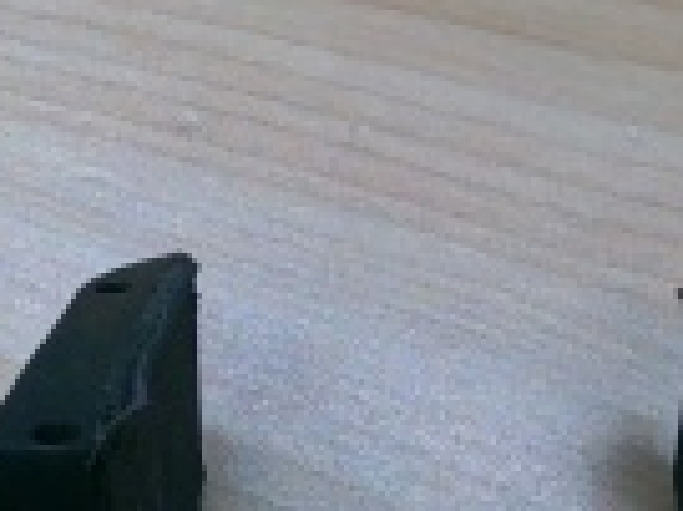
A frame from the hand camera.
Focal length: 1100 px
- the spot at x=118, y=361 ↔ the spot at x=574, y=462 distance (cm): 5.2
- the spot at x=336, y=498 distance from lens (cm): 10.8
- the spot at x=118, y=361 depth from viewpoint (cm): 7.9
- depth gap the spot at x=538, y=2 vs the spot at x=574, y=462 (cm): 3.4
- depth at the spot at x=584, y=225 (cm): 12.5
